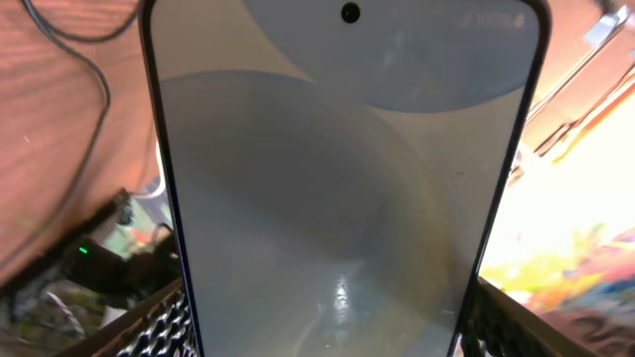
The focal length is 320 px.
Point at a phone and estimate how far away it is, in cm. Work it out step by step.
Position in the image: (340, 105)
Opposite edges: (166, 178), (505, 178)
Size in the image = 505 - 166 = 339 px
True size ≈ 7.6 cm
Depth = focal length × true size / size in the image = 320 × 7.6 / 339 = 7.2 cm
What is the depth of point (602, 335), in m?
1.114
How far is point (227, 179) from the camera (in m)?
0.072
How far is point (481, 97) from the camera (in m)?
0.065
